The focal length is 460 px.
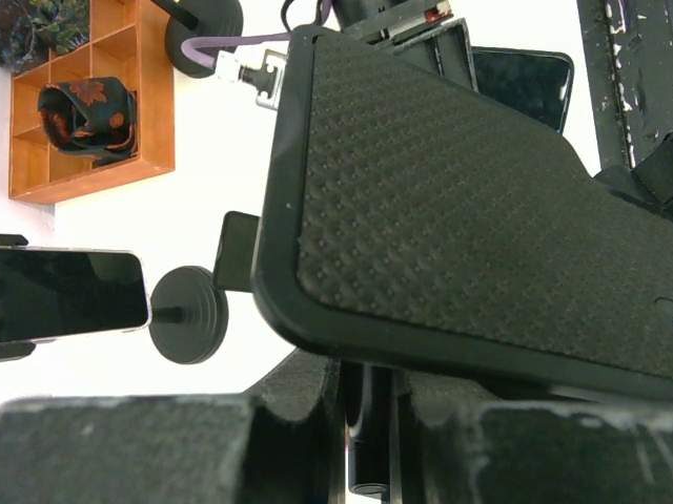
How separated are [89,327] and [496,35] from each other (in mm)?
425

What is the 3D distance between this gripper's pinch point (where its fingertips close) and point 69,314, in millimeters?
320

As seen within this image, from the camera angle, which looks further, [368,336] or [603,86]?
[603,86]

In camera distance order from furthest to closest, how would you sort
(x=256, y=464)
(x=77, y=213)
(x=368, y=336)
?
(x=77, y=213)
(x=368, y=336)
(x=256, y=464)

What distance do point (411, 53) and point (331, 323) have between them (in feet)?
0.937

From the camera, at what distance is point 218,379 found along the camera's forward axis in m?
0.511

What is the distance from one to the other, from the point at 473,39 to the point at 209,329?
0.395m

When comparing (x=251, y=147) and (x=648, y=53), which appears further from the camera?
(x=251, y=147)

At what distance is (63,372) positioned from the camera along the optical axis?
642mm

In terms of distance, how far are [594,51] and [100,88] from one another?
50.4 cm

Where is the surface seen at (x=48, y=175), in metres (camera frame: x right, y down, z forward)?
(-0.369, -0.098, 0.616)

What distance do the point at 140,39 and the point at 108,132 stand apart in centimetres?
11.9

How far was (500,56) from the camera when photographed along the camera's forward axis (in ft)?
1.243

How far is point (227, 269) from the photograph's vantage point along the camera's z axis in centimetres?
39.3

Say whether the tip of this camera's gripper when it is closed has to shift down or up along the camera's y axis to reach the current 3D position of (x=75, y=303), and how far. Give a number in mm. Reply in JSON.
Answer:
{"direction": "down", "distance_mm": 23}

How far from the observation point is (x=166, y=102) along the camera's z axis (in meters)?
0.573

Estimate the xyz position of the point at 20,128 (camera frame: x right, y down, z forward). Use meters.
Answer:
(-0.439, -0.173, 0.670)

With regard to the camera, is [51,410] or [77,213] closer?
[51,410]

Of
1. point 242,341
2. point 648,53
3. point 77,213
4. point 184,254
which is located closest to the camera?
point 648,53

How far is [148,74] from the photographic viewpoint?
1.825ft

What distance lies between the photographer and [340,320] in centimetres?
6.6

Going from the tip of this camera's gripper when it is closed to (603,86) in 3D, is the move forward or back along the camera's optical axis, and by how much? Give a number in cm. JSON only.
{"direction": "forward", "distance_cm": 19.7}

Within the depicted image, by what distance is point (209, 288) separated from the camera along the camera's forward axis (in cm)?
51.3

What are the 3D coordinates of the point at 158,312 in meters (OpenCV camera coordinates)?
(-0.198, 0.068, 0.526)

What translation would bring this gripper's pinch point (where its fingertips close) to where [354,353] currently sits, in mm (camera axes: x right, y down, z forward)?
(-9, -4, -83)

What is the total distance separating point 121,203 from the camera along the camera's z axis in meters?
0.616
